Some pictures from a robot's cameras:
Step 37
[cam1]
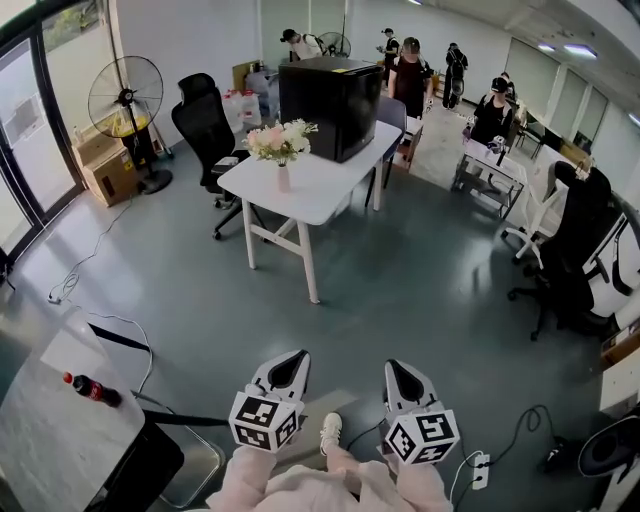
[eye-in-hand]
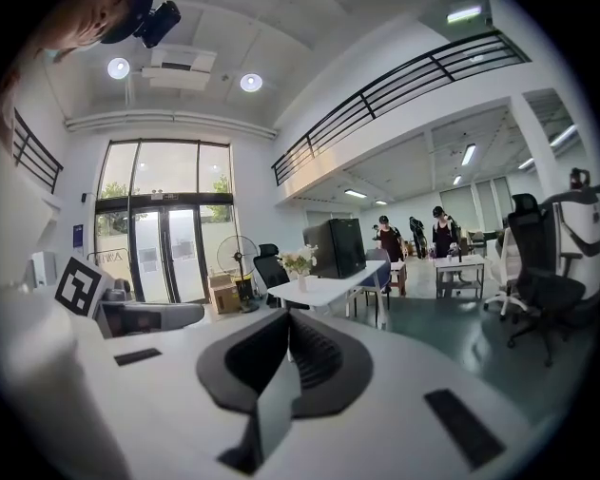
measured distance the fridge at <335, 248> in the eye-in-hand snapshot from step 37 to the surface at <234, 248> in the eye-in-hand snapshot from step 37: 2.9 meters
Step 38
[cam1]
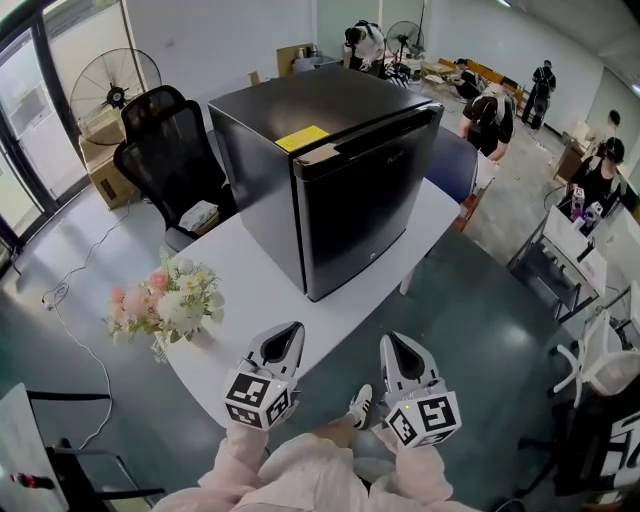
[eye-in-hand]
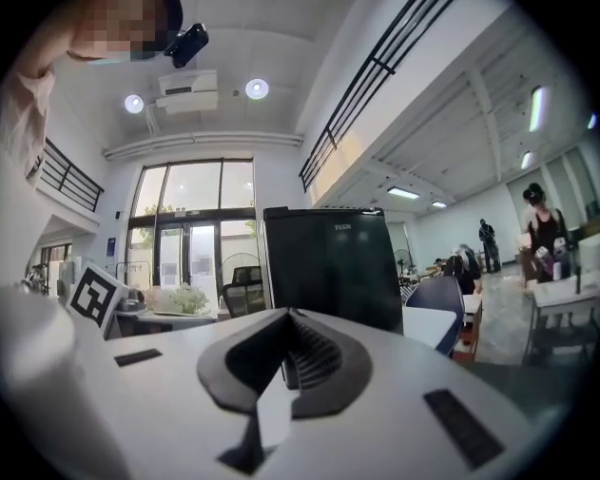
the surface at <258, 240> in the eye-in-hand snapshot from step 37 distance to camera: 3.7 meters
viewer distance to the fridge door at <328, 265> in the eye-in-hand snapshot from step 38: 0.4 meters
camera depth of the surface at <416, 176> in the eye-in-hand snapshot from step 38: 2.6 meters
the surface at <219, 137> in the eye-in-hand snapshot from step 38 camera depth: 3.1 meters
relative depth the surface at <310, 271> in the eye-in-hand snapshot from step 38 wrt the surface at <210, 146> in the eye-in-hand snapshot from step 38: -2.9 meters
